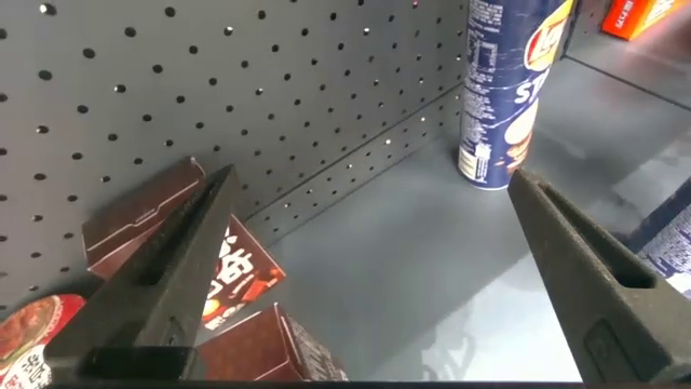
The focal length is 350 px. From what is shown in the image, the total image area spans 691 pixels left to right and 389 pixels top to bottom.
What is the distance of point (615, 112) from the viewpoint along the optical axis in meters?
0.40

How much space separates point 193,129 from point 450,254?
0.24 metres

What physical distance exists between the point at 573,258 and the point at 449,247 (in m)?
0.25

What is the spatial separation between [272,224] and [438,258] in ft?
0.54

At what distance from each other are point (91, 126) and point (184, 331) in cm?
19.4

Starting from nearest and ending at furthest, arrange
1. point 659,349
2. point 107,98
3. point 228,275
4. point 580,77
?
point 659,349
point 107,98
point 228,275
point 580,77

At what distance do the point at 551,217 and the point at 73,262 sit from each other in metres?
0.31

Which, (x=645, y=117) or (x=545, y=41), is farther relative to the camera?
(x=645, y=117)

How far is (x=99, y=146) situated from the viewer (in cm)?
22.9

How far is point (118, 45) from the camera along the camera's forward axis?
0.20 meters

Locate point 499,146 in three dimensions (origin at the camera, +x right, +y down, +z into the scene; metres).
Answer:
(0.136, -0.048, 0.307)

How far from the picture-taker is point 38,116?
0.20 meters

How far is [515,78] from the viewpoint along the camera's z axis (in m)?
0.25

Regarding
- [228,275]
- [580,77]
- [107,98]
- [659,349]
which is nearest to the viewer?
[659,349]

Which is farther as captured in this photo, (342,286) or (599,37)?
(599,37)

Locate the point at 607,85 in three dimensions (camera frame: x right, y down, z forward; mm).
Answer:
(326, -143, 432)

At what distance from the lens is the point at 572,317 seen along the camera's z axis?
3.51 inches

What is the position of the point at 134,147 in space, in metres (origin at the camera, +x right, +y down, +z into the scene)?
(-0.140, -0.037, 0.242)

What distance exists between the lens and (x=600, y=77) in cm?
44.3

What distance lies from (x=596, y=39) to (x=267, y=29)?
47.7 cm

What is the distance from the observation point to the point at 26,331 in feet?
0.83

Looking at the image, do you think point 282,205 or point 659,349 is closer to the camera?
point 659,349

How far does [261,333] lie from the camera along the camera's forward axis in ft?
0.55
